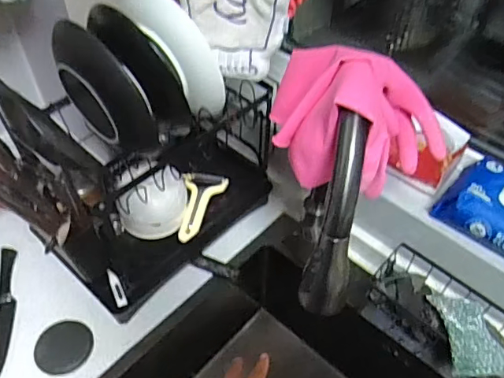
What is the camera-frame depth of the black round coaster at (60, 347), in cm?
72.9
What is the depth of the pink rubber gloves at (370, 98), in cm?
51.3
